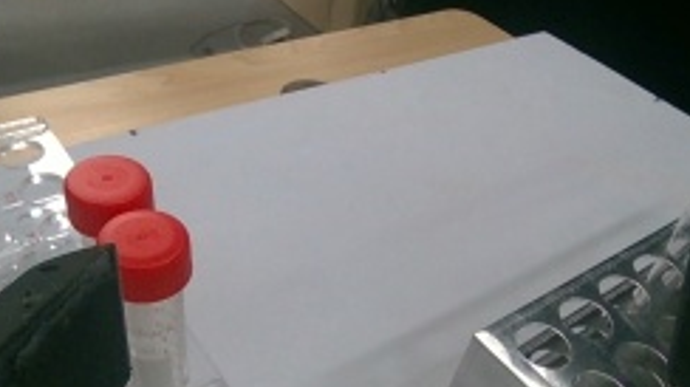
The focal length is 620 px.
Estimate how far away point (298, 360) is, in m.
0.273
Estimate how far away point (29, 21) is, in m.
1.872
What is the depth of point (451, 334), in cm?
29.6
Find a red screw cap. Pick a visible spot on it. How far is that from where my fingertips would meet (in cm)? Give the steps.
Where the fingertips would meet: at (387, 273), depth ≈ 11.2 cm
Red screw cap: at (148, 235), depth ≈ 13.8 cm
Forward = object depth - fingertip depth = 13.8 - 11.2 = 2.6 cm
Right of the fingertips ≈ -5.1 cm
Down from the fingertips ≈ -0.8 cm
Distance = sqrt(forward^2 + right^2 + down^2) = sqrt(2.6^2 + (-5.1)^2 + (-0.8)^2) = 5.8 cm
